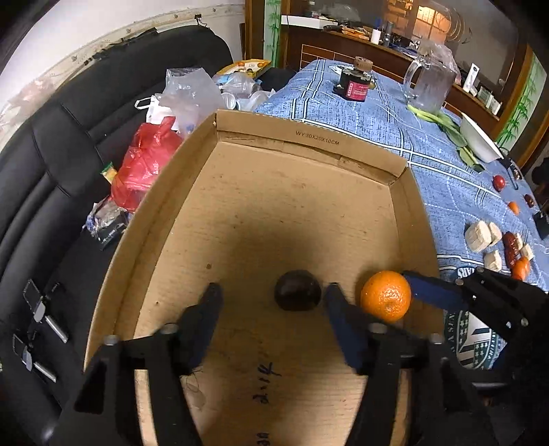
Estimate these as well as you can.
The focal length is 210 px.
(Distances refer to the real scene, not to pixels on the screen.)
Measured point to point, pixel (125, 327) and pixel (431, 297) are 7.7 in apart.
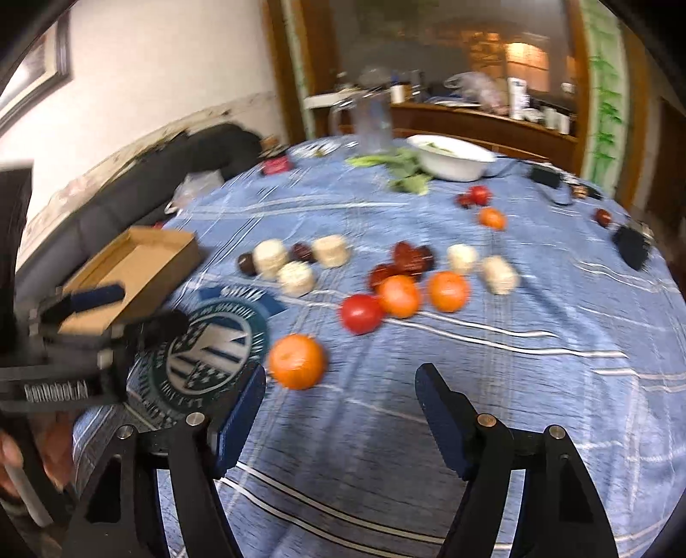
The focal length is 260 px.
Measured point to point, pixel (563, 294) and pixel (262, 269) are 11.6 in apart.
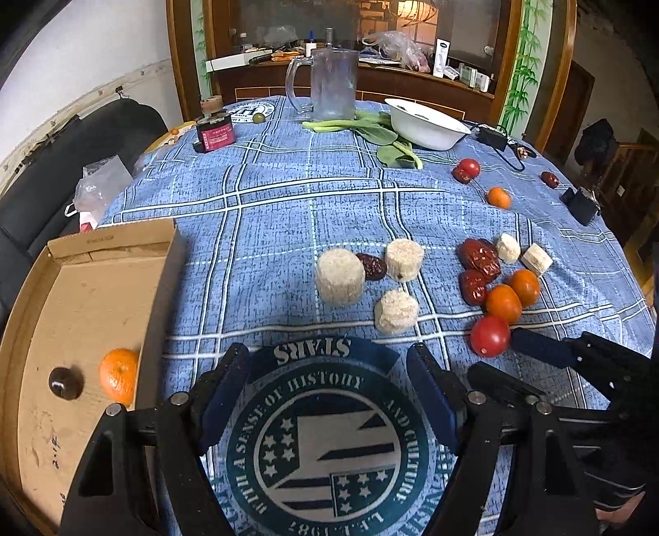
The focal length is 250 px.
Measured point to point, pixel (383, 236) and pixel (398, 201) are 1.9 in apart.
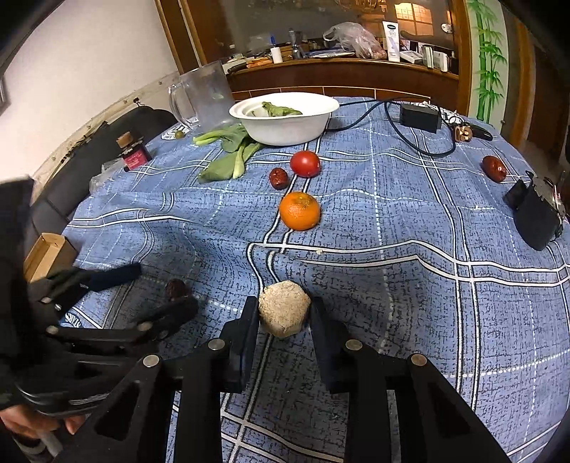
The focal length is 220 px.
Measured point to point, pixel (467, 226) and pixel (123, 298) are 13.0 in apart.
